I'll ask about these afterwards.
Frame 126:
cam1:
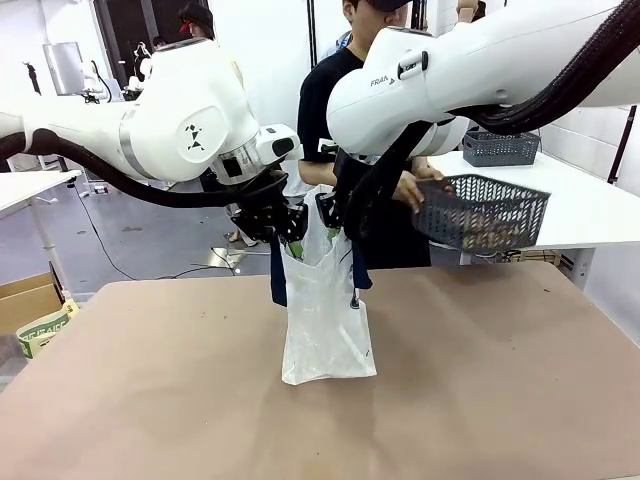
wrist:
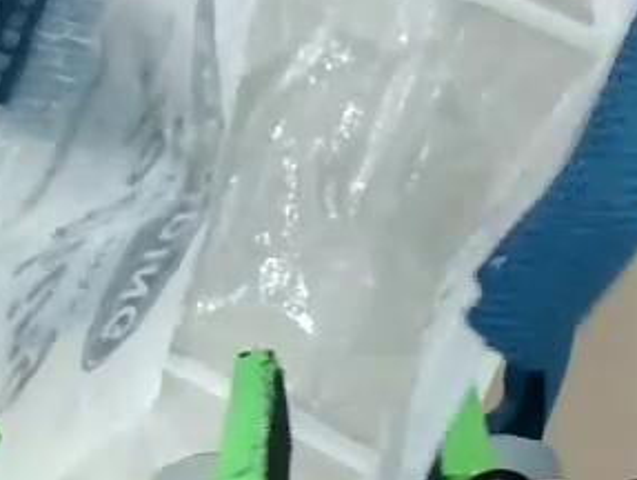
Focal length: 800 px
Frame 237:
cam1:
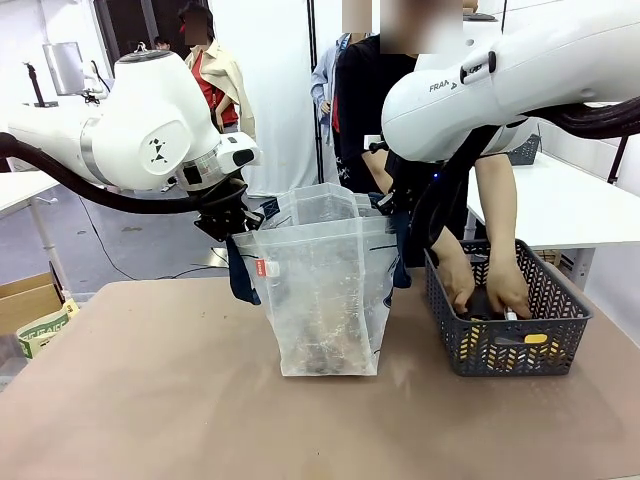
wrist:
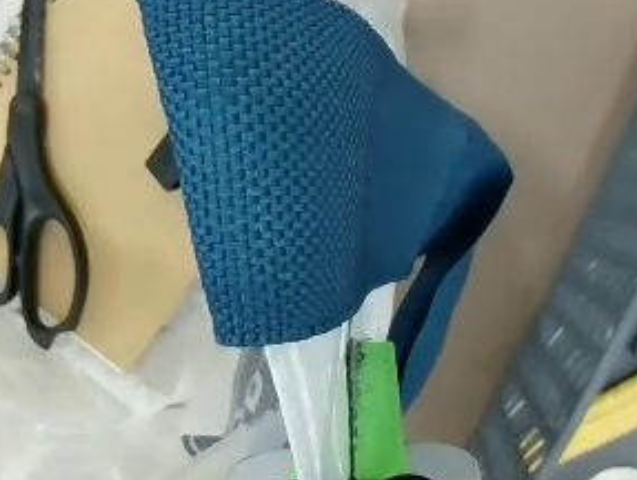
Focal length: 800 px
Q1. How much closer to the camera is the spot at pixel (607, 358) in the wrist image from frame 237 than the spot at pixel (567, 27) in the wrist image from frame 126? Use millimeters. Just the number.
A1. 73

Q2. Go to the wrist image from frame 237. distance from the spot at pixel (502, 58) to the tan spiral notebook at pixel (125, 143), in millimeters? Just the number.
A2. 181

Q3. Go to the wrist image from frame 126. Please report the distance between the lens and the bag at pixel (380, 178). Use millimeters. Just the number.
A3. 362

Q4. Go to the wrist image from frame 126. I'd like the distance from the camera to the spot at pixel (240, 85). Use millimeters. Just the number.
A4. 364

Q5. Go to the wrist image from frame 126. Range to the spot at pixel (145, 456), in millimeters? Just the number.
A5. 374

